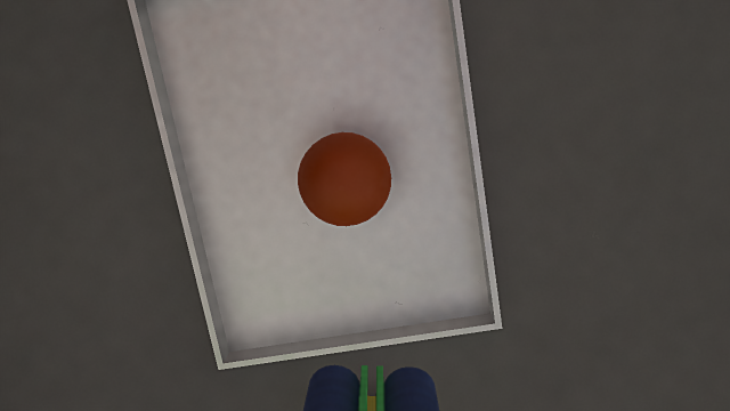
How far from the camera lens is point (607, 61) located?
0.817 ft

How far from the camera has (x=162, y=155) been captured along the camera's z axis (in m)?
0.264

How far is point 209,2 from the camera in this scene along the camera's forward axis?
24.6cm

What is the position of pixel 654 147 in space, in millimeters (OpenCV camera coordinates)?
(131, -26, 257)

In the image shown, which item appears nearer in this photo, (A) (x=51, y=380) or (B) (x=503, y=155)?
(B) (x=503, y=155)

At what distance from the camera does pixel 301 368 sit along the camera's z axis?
0.935ft

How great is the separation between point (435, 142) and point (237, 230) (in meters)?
0.101

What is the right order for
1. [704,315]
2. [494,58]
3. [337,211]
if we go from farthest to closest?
[704,315]
[494,58]
[337,211]

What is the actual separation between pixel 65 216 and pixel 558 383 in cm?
25.5

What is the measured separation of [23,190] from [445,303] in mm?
208

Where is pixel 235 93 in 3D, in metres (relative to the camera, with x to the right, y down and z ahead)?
(-0.058, -0.050, 0.254)

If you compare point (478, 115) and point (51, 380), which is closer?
point (478, 115)

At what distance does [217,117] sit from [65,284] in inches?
4.54

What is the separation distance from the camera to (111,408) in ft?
0.961

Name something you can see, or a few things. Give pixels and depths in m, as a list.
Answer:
- tray (253,142): 0.258 m
- ball (345,179): 0.221 m

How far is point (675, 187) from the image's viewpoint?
260 mm

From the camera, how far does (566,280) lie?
0.271 meters

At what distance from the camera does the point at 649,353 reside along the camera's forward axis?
0.278 meters
